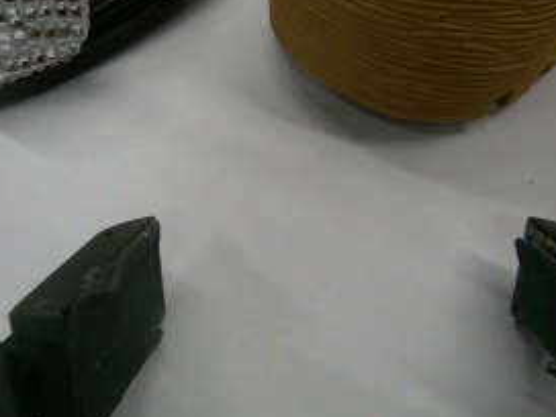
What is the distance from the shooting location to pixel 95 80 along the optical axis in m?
0.143

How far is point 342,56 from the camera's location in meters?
0.114

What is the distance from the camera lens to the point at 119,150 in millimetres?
129

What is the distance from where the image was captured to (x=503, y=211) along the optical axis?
0.370 feet

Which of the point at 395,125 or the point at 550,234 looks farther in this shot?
the point at 395,125

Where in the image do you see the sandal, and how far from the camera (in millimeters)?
[21, 23], 122 millimeters

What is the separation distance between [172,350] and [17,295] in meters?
0.041

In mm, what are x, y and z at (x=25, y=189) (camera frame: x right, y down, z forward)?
(-68, -5, 123)

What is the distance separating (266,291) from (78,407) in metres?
0.050

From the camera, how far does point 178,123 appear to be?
0.434ft

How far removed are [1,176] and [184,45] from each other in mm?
68

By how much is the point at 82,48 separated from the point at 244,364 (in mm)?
109

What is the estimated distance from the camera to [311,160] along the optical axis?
0.406ft

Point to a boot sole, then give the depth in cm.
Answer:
(440, 41), 10.0 cm

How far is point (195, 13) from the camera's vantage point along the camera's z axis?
0.513ft

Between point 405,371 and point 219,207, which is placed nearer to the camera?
point 405,371

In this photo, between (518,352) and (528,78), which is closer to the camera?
(518,352)

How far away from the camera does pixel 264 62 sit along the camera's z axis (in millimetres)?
143

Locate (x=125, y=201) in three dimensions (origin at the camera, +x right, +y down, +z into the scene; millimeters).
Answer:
(-40, -2, 120)
